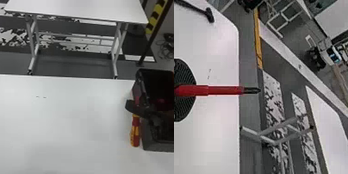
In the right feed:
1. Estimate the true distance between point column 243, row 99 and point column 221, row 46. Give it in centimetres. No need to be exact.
around 124 cm
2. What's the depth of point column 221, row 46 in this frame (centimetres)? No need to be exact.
around 77 cm
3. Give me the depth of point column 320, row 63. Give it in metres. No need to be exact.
around 5.47 m
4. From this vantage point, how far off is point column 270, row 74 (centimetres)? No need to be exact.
around 281 cm
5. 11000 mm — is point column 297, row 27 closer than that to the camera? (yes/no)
yes
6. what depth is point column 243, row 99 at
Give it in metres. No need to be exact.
around 1.97 m
